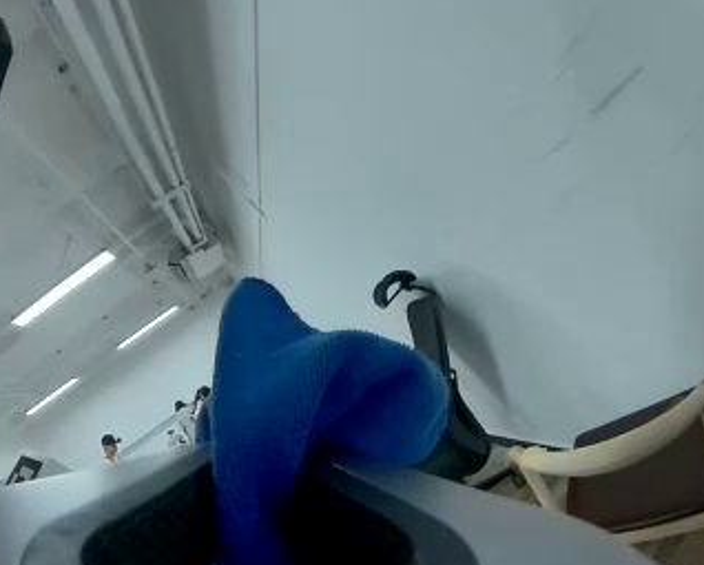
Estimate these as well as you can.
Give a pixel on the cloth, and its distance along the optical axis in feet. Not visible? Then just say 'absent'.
column 293, row 442, 0.3 ft
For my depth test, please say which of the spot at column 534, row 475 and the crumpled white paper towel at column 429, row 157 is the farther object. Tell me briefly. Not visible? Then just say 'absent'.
absent
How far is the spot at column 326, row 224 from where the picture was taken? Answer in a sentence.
The picture puts the spot at column 326, row 224 at a depth of 6.2 ft.
